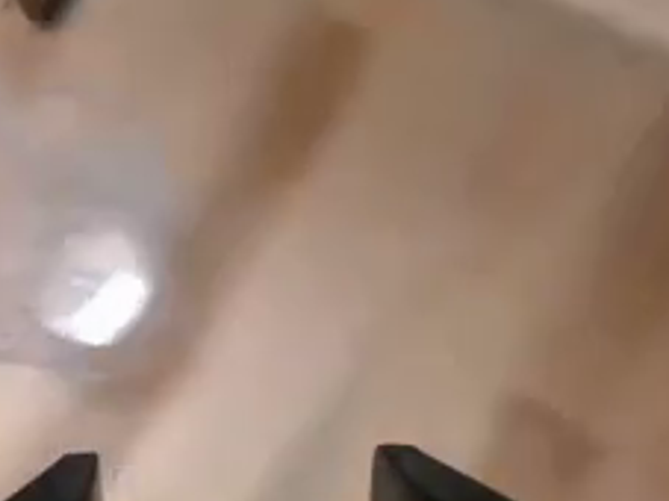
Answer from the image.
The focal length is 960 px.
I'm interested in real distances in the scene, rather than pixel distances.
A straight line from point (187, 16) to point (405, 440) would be 0.167 metres long.
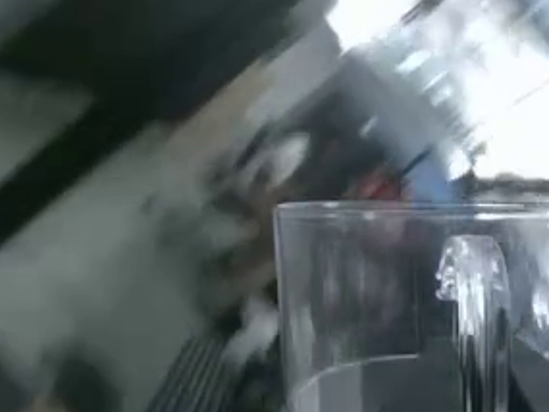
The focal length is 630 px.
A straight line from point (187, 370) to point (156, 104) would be 0.780 metres long.
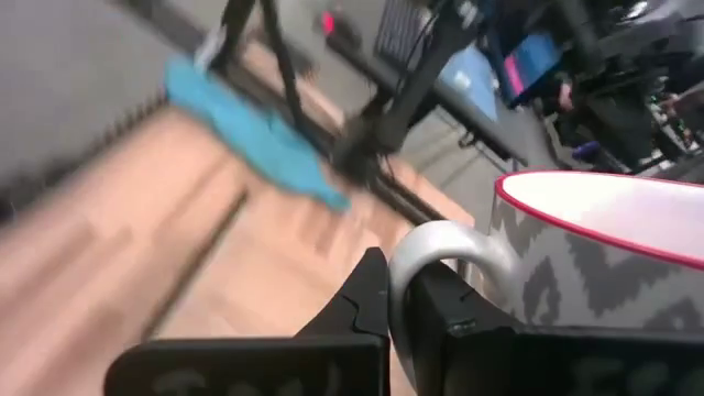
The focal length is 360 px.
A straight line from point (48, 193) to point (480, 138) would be 1.050 metres long.
